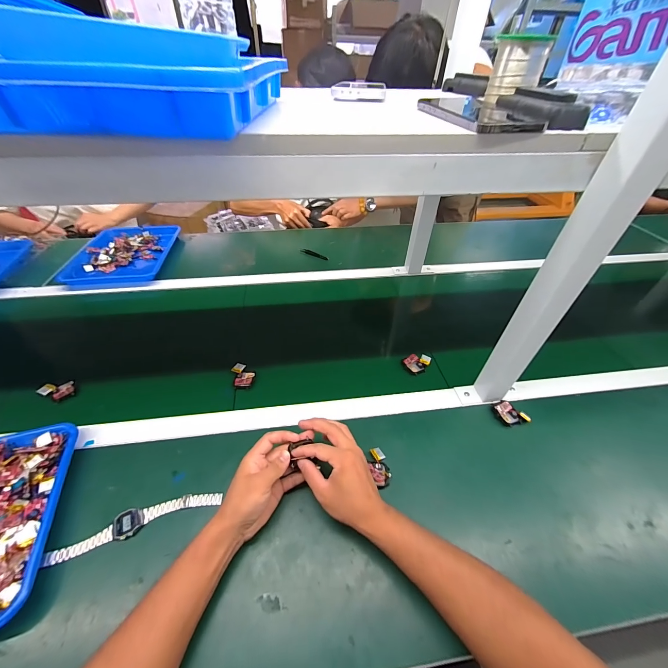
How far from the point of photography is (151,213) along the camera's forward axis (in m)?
1.914

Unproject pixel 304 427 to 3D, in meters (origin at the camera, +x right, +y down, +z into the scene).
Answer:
(-0.041, 0.131, 0.419)

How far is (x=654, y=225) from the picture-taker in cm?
117.7

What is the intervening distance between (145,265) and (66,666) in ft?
2.621

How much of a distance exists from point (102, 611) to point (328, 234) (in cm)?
108.8

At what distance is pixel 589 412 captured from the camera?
1.773ft

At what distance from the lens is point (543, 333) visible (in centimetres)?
43.2

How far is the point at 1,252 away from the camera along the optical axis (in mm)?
820

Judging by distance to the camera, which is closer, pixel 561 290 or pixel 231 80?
pixel 231 80

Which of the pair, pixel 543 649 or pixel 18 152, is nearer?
pixel 18 152

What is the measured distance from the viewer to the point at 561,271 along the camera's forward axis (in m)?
0.367

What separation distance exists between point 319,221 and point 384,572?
101.6cm

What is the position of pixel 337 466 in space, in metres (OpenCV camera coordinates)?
(0.004, 0.163, 0.365)

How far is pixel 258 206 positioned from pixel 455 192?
3.036ft

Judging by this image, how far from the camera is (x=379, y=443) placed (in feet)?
1.587

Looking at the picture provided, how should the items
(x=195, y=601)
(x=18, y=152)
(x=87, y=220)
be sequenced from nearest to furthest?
(x=18, y=152)
(x=195, y=601)
(x=87, y=220)

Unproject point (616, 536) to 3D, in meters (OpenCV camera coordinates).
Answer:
(0.377, 0.271, 0.397)

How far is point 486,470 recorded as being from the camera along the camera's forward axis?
0.460 metres

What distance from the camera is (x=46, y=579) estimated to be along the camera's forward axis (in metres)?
0.354

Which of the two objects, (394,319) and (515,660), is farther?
(394,319)

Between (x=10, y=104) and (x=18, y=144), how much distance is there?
34mm

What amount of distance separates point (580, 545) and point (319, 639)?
1.154 feet

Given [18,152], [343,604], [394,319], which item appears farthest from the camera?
[394,319]
